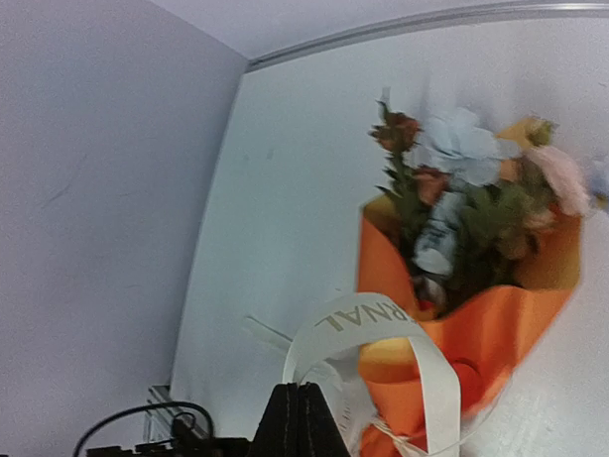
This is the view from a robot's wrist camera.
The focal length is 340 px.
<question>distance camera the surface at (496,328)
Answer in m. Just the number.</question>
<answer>0.206</answer>
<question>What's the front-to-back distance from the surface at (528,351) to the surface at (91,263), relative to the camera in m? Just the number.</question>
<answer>0.327</answer>
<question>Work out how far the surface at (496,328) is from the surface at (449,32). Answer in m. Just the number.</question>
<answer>0.379</answer>
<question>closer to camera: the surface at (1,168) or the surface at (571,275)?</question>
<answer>surface at (571,275)</answer>
